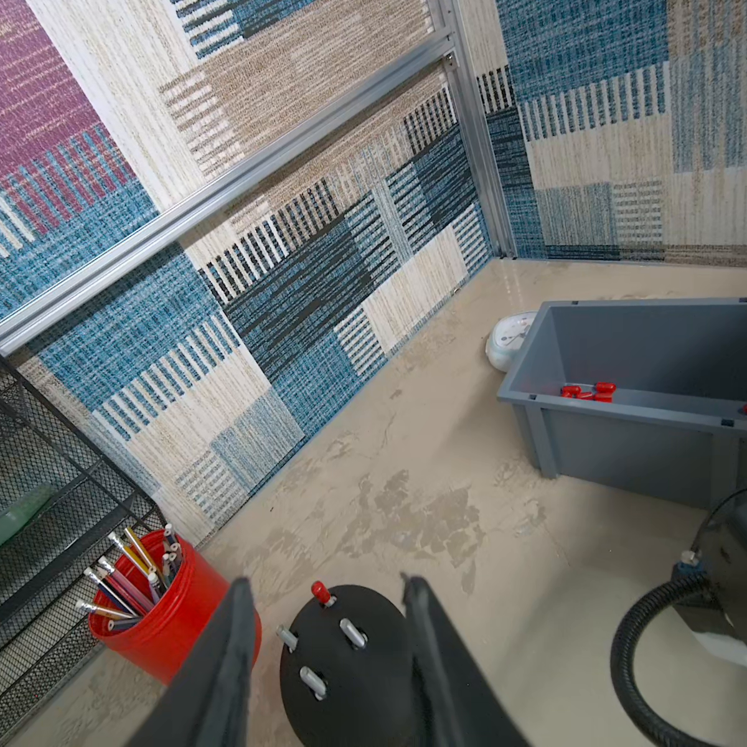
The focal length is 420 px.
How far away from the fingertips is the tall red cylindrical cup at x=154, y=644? 14.9 inches
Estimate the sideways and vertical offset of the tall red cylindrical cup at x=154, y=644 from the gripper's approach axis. left: 6.4 inches and down: 11.7 inches
